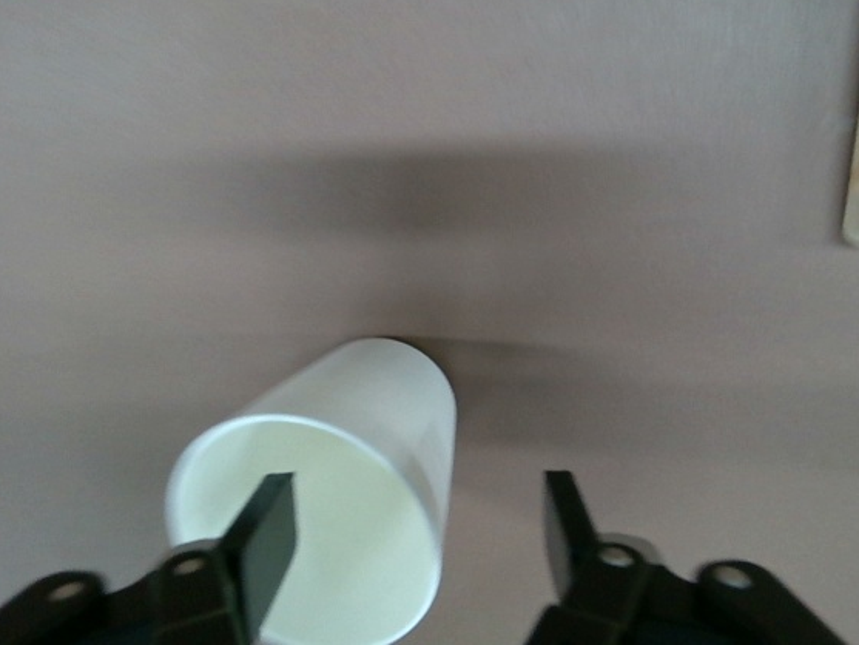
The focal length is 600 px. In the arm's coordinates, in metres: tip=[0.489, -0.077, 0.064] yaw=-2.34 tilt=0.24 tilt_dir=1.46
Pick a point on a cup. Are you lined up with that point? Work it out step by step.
Cup: at (360, 425)
Spot straight below the gripper: (423, 485)
Offset right in the picture ≈ -0.014 m
Offset up in the picture ≈ 0.023 m
Picture right, in the arm's axes = (cos(yaw), sin(yaw)) = (cos(-2.34), sin(-2.34)) = (-0.696, -0.718)
Picture up, in the arm's axes = (-sin(yaw), cos(yaw)) = (0.718, -0.696)
Move = offset right * picture right + offset up * picture up = -0.014 * (-0.696, -0.718) + 0.023 * (0.718, -0.696) = (0.026, -0.006) m
New position = tip + move = (0.489, -0.077) + (0.026, -0.006) = (0.515, -0.083) m
Distance to move = sqrt(0.026^2 + (-0.006)^2) = 0.027 m
Lined up (within 0.02 m)? 0.027 >= 0.02, so no
